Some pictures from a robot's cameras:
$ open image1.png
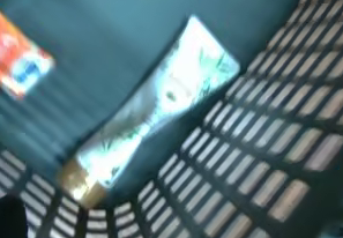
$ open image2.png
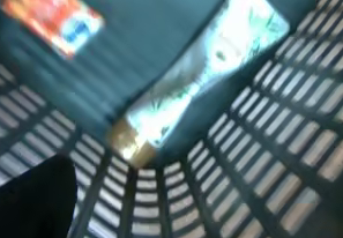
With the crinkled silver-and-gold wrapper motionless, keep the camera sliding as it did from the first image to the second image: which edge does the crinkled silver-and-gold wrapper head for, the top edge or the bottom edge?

The top edge

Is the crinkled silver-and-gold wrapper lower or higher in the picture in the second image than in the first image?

Higher

